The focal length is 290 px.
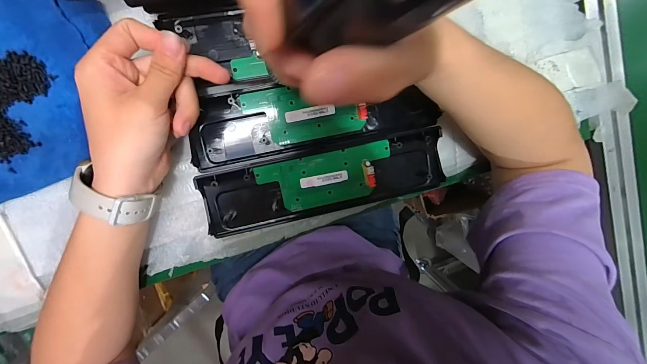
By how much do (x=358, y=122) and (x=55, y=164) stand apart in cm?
28.5

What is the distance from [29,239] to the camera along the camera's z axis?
27.9 cm

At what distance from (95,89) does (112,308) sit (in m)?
0.192

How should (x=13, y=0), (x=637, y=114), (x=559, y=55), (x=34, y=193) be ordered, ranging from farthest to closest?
(x=637, y=114) > (x=559, y=55) > (x=34, y=193) > (x=13, y=0)

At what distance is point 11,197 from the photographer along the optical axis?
267mm

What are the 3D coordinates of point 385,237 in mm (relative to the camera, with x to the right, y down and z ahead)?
(110, 99, 514)

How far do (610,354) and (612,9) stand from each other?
1.188ft

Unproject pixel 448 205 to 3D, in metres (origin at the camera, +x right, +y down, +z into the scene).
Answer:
(0.406, 0.078, 0.947)

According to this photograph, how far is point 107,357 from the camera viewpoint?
27.1 cm

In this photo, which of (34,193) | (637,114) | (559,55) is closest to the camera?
(34,193)

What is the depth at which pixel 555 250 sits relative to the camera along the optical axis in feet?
0.732

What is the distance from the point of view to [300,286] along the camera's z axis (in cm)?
35.8

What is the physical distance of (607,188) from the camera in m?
0.356

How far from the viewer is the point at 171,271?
1.003ft

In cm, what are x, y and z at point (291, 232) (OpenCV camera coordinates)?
(-3.5, 5.5, 31.8)

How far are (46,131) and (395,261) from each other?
0.452 metres

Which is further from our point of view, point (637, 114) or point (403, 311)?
point (637, 114)

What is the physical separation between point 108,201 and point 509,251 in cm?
30.7

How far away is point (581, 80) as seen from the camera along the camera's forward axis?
1.049 feet

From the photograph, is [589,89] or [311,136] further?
[589,89]

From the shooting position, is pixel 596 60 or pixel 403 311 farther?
pixel 596 60

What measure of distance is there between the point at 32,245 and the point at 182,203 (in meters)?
0.146

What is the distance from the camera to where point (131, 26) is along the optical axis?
0.671 feet
